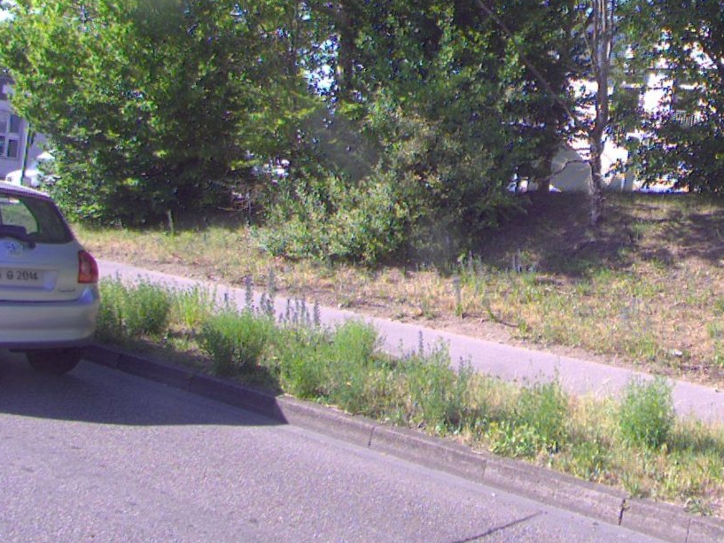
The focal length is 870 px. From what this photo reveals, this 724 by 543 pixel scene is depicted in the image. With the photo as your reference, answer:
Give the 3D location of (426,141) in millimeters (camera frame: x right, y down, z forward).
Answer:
(1050, -1990, 13961)

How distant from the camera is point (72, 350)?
7.28 metres

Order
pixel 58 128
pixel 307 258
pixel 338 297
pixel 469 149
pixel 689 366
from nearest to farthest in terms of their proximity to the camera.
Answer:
pixel 689 366
pixel 338 297
pixel 469 149
pixel 307 258
pixel 58 128

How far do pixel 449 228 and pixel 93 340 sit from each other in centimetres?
786

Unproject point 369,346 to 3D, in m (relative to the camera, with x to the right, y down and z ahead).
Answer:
(0.09, 0.67, 8.24)

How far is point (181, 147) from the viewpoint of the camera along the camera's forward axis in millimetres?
17805

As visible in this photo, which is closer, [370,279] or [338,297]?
[338,297]

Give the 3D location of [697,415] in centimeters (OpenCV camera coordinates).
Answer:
(289, 121, 720)

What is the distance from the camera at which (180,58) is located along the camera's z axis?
723 inches

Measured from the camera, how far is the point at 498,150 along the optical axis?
14.8 m

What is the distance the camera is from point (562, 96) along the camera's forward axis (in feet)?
55.4

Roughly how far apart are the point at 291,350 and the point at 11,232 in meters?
2.59

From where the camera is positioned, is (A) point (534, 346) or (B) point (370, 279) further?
(B) point (370, 279)

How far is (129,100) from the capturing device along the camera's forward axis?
61.9ft

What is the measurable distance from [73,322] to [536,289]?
6888 millimetres

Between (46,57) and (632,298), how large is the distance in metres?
12.5

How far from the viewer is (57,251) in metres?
7.21

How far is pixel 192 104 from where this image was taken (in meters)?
17.2

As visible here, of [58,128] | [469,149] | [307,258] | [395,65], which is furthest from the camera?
[58,128]

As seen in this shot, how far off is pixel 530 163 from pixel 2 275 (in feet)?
35.2

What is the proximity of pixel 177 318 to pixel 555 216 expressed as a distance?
7196 millimetres

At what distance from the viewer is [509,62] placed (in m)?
15.5

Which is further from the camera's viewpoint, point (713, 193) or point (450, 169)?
point (713, 193)
